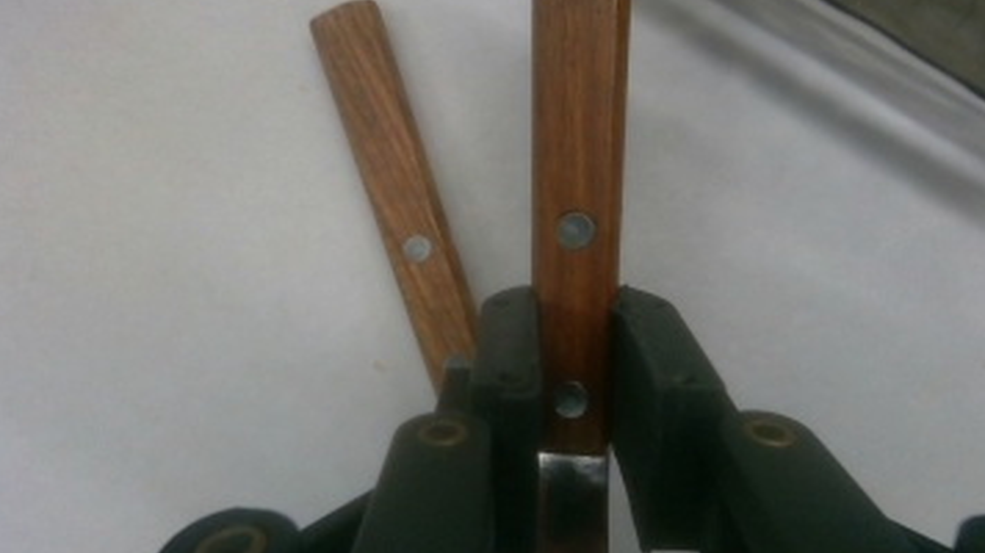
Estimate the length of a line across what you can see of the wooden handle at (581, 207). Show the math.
Actual span ≈ 1.1 cm
Edge pixels: (535, 207), (621, 207)
Span in pixels = 621 - 535 = 86 px
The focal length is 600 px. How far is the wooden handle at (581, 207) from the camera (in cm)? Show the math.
Distance from the camera = focal length * actual span / span in pixels = 600 * 1.1 / 86 = 7.7 cm
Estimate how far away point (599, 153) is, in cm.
7.9
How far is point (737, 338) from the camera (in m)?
0.139
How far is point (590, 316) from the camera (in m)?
0.083
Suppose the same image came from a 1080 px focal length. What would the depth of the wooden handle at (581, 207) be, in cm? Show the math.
Distance from the camera = focal length * actual span / span in pixels = 1080 * 1.1 / 86 = 13.8 cm
